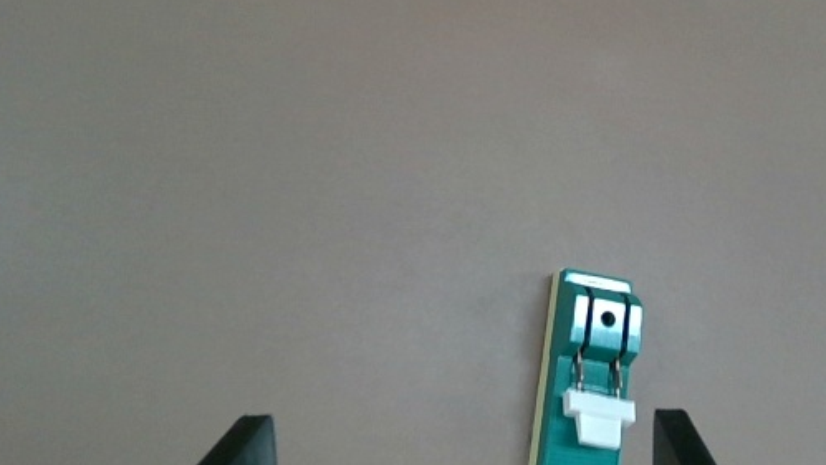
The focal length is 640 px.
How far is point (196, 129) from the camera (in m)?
0.373
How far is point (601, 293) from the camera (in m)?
0.355
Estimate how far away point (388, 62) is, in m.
0.412
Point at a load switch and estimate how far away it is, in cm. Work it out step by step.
Pixel: (590, 384)
Edges: (538, 381), (628, 393)
Size in the image = sqrt((628 - 538)^2 + (393 - 381)^2) = 91 px
Physical size ≈ 5.0 cm
Distance from the camera = focal length * physical size / size in the image = 640 * 5.0 / 91 = 35.2 cm
